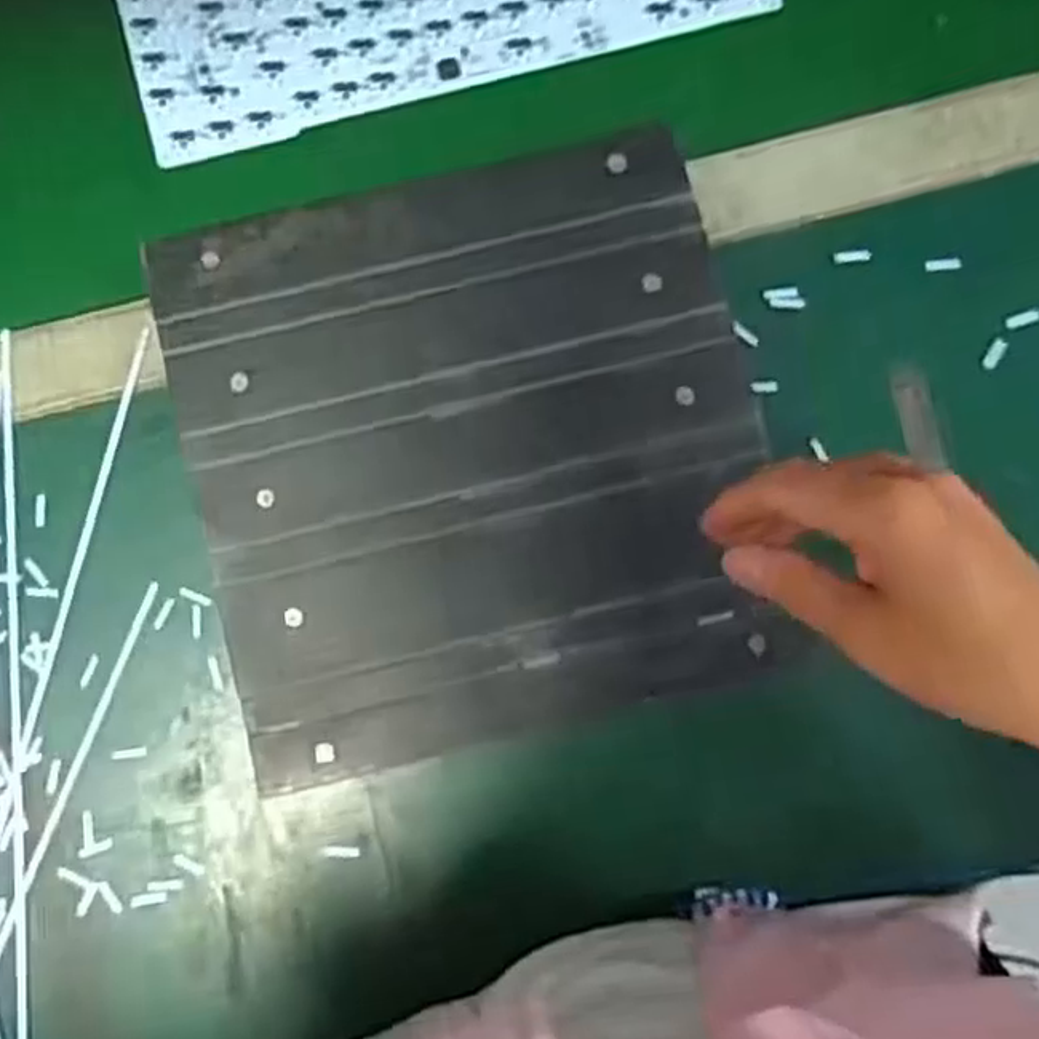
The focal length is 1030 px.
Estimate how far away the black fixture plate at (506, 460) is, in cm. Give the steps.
Edges: (203, 520), (754, 396)
Actual span ≈ 24.9 cm
Span in pixels = √((754 − 203)² + (520 − 396)²) = 565 px
Distance from the camera = focal length × actual span ÷ span in pixels = 1030 × 24.9 ÷ 565 = 45.4 cm
